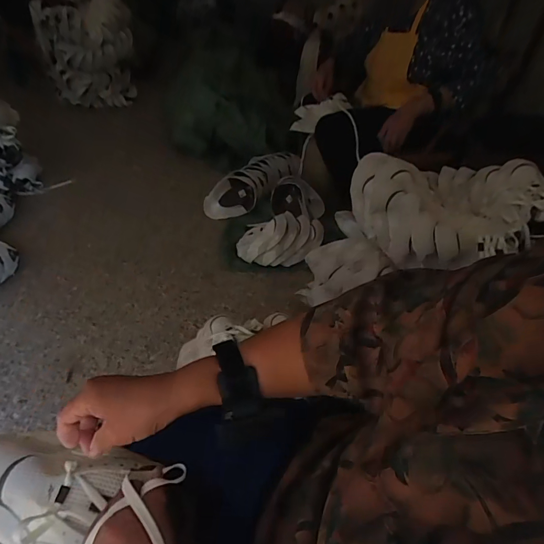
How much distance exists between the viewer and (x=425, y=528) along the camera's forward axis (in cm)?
22.5

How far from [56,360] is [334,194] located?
1.232 m

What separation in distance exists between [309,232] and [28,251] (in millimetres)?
959

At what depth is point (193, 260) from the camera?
1.347 meters

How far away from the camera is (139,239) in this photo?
4.500 feet

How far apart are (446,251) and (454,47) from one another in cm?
92.2

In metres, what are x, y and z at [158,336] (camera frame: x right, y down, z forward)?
(-0.316, 0.178, 1.069)

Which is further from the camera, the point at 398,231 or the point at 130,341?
the point at 130,341

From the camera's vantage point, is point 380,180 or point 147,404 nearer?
point 147,404

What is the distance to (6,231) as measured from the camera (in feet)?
4.496

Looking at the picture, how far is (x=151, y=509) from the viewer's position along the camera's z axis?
329 millimetres

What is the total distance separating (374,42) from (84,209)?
1.303m

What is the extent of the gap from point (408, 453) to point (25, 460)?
1.226 feet

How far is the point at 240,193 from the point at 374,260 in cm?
84.2

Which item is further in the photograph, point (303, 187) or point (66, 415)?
point (303, 187)

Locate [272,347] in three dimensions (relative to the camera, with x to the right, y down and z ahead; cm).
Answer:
(0.1, 7.1, 36.3)

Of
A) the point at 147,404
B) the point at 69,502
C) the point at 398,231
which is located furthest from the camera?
the point at 398,231

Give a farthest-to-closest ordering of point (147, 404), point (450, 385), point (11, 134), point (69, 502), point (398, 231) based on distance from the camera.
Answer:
point (11, 134) > point (398, 231) > point (69, 502) > point (147, 404) > point (450, 385)

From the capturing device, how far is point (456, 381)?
0.256 m

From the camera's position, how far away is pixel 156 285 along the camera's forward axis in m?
1.242

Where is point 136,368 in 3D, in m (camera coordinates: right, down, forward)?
(-0.350, 0.248, 0.991)

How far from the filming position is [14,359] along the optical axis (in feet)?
3.287

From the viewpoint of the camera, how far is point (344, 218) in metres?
1.020
